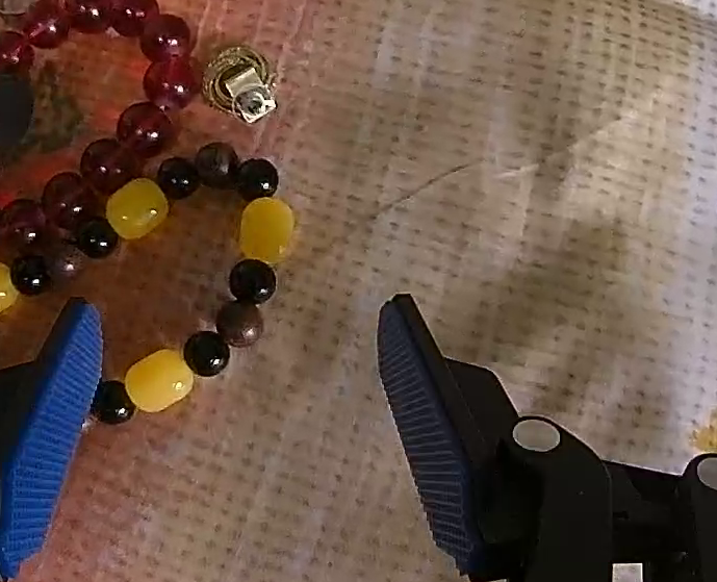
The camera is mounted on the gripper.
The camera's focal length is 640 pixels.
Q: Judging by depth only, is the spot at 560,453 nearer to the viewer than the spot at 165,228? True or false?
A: true
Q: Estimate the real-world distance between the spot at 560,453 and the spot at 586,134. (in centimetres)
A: 8.7 cm
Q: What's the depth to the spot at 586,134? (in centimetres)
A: 14.2 cm
